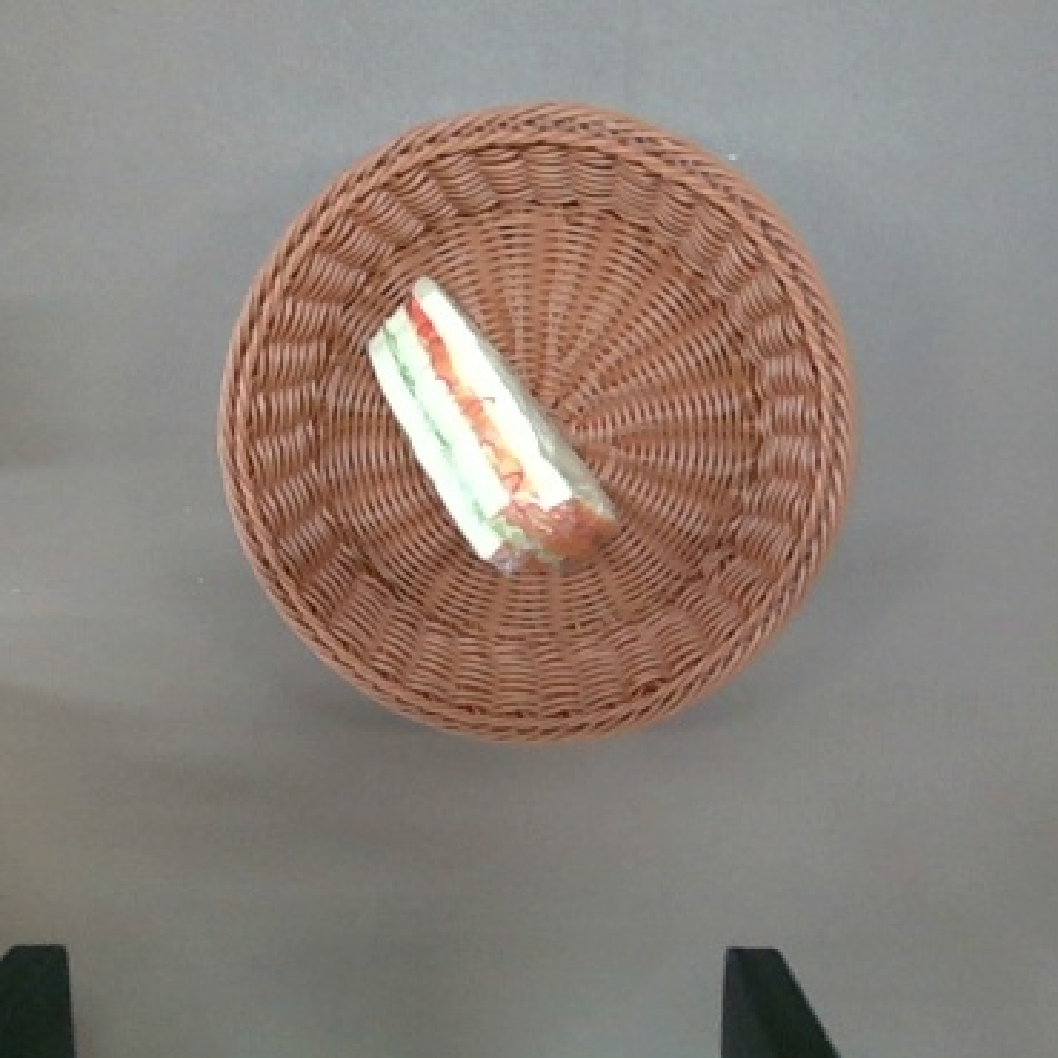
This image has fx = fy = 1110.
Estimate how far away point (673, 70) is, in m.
0.519
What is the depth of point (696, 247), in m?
0.512
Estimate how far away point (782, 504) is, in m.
0.529
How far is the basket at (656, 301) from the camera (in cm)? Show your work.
True span ≈ 29.0 cm
Edge pixels: (536, 107), (536, 739)
Span in pixels = 739 - 107 = 632 px
Distance = focal length * true span / span in pixels = 1110 * 29.0 / 632 = 50.9 cm
